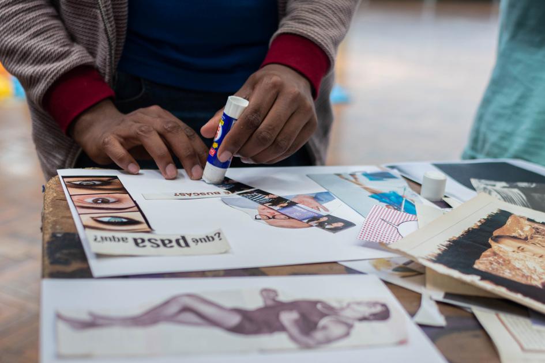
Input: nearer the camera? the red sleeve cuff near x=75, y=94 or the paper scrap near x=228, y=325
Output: The paper scrap
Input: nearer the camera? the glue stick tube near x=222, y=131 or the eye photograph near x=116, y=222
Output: The eye photograph
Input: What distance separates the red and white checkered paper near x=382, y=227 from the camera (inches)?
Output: 29.9 in
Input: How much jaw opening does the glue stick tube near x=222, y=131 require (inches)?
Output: 1.0 in
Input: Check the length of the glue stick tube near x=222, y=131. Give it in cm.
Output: 9.1 cm
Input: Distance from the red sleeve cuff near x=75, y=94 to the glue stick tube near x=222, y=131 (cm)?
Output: 19.2 cm
